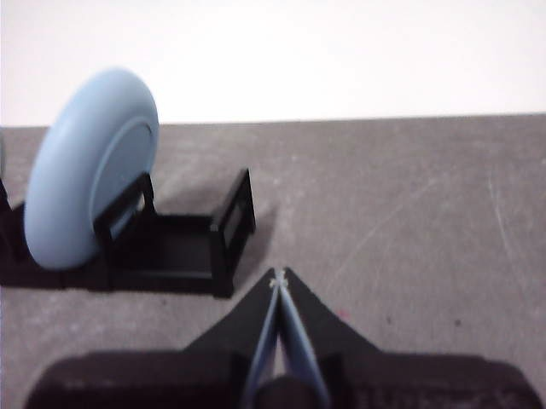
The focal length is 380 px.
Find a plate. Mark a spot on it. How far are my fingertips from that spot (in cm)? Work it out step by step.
Where the fingertips would meet: at (279, 277), depth ≈ 13.4 cm
Plate: at (99, 144), depth ≈ 29.6 cm
Ahead = object depth − fingertip depth = 29.6 − 13.4 = 16.2 cm
Right of the fingertips ≈ -13.8 cm
Down from the fingertips ≈ -7.1 cm
Distance = √(ahead² + right² + down²) = √(16.2² + (-13.8)² + (-7.1)²) = 22.4 cm
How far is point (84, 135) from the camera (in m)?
0.283
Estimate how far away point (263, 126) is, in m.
0.757
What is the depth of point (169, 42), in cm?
74.8
